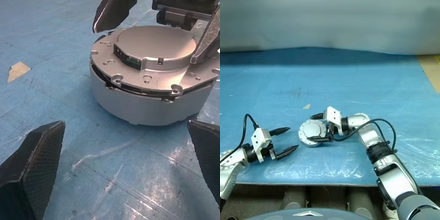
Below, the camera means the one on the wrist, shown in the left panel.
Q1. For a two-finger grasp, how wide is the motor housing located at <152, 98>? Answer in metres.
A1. Around 0.081m across.

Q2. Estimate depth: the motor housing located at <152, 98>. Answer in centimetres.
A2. I'd estimate 10.4cm.

